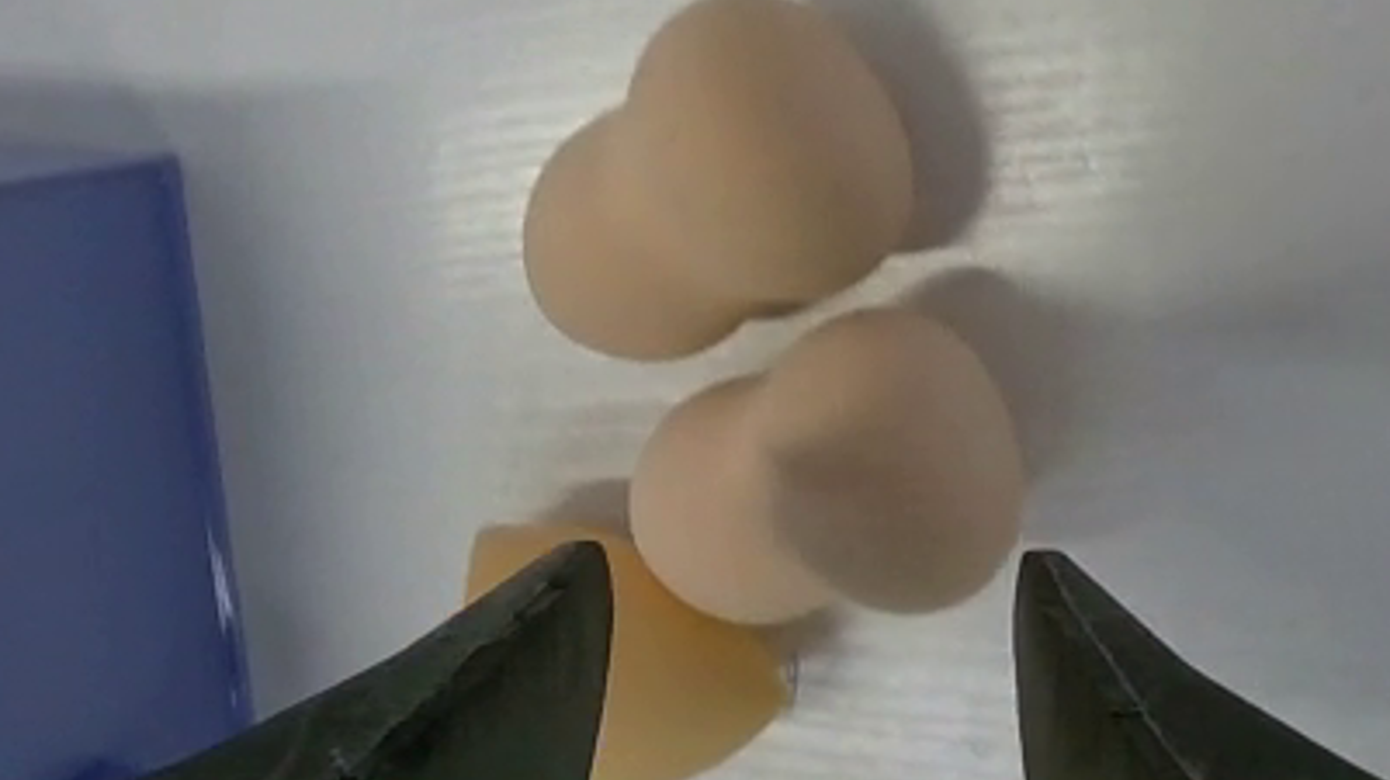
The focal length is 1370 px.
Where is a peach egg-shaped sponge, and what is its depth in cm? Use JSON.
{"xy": [740, 192], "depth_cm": 15.4}
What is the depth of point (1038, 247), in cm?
18.0
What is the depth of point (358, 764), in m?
0.085
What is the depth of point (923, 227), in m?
0.185
